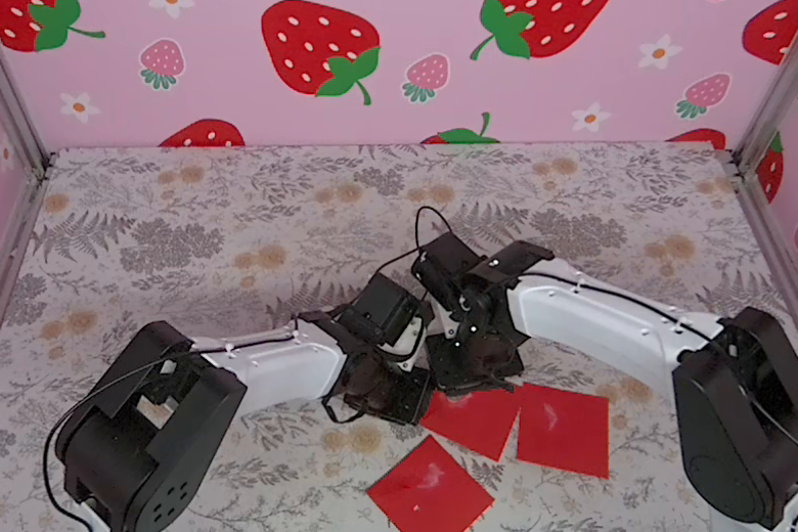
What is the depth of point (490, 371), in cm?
82.2
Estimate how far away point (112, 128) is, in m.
1.23
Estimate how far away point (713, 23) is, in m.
1.09
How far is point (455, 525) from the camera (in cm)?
86.9
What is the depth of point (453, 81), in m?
1.17
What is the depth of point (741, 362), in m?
0.56
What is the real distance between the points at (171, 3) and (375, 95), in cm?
33.9
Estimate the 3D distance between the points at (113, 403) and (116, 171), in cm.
75.2
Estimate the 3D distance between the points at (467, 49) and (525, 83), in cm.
11.3
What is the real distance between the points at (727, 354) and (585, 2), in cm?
66.4
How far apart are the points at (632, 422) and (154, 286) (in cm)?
67.3
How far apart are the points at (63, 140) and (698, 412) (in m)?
1.06
